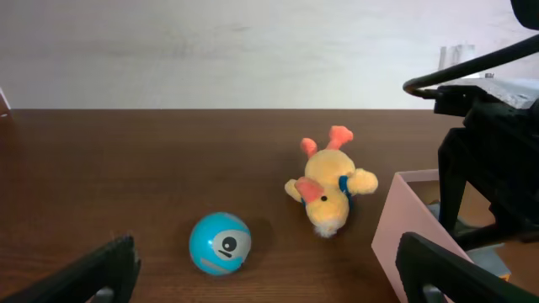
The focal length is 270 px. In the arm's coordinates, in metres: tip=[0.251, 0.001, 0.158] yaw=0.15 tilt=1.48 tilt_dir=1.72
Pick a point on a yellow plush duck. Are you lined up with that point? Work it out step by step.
Yellow plush duck: at (324, 189)
Where the gripper would land if lowered vertically: below the image
Error right in the image ≈ 0.064 m
Error up in the image ≈ 0.181 m
Image right, in the arm's axes = (cos(yaw), sin(yaw)) = (cos(0.15), sin(0.15)) = (0.989, 0.149)
Image up, in the arm's axes = (-sin(yaw), cos(yaw)) = (-0.149, 0.989)
Move = error right × image right + error up × image up = 0.064 × (0.989, 0.149) + 0.181 × (-0.149, 0.989) = (0.036, 0.189) m
Target = tip + move = (0.251, 0.001) + (0.036, 0.189) = (0.287, 0.190) m
Length of the move = √(0.036² + 0.189²) = 0.192 m
Lined up (within 0.02 m)? 0.192 ≥ 0.02, so no
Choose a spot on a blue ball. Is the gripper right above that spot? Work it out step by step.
Blue ball: at (220, 240)
Where the gripper would land if lowered vertically: below the image
Error right in the image ≈ -0.041 m
Error up in the image ≈ 0.100 m
Image right, in the arm's axes = (cos(yaw), sin(yaw)) = (cos(0.15), sin(0.15)) = (0.989, 0.149)
Image up, in the arm's axes = (-sin(yaw), cos(yaw)) = (-0.149, 0.989)
Move = error right × image right + error up × image up = -0.041 × (0.989, 0.149) + 0.100 × (-0.149, 0.989) = (-0.055, 0.093) m
Target = tip + move = (0.251, 0.001) + (-0.055, 0.093) = (0.196, 0.094) m
Length of the move = √((-0.055)² + 0.093²) = 0.108 m
Lined up (within 0.02 m)? 0.108 ≥ 0.02, so no
